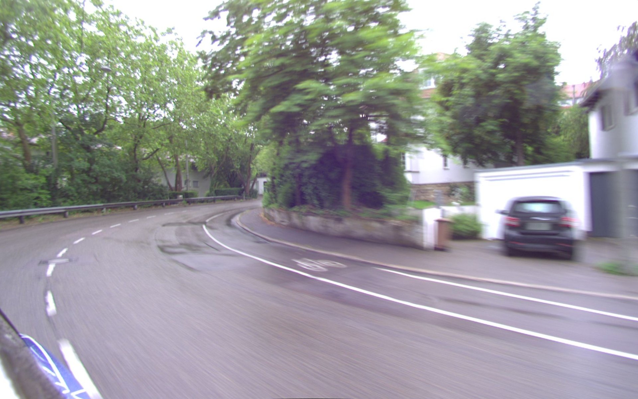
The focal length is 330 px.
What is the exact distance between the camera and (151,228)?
54.2ft

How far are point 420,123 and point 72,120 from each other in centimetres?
3056

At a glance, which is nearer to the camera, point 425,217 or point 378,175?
point 425,217

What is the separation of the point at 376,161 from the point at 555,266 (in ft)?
25.7

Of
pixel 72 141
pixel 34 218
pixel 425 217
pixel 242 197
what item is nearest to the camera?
pixel 425 217

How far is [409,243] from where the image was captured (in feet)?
31.7

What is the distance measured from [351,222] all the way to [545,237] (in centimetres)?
538

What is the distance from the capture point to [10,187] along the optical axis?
65.2ft

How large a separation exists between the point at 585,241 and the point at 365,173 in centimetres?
696

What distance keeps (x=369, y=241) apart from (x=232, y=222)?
10.6m

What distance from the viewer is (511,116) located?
59.0ft

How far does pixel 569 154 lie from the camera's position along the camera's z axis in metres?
17.9

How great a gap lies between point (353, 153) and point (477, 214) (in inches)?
202

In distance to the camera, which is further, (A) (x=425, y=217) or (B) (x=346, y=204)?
(B) (x=346, y=204)

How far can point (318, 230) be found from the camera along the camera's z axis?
42.3ft

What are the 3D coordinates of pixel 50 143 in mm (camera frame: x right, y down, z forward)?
(-22626, -4587, 28406)

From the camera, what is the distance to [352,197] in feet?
41.2

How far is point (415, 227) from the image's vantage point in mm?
9468

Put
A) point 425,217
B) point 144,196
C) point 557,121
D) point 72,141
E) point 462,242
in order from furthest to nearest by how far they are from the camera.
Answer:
point 144,196 → point 72,141 → point 557,121 → point 462,242 → point 425,217

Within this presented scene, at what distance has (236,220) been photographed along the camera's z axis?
63.0 ft

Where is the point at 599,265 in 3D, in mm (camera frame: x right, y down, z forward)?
(6192, 1405, 7198)

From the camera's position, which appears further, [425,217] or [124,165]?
[124,165]

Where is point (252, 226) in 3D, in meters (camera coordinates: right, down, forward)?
(-3.04, 1.34, 16.38)
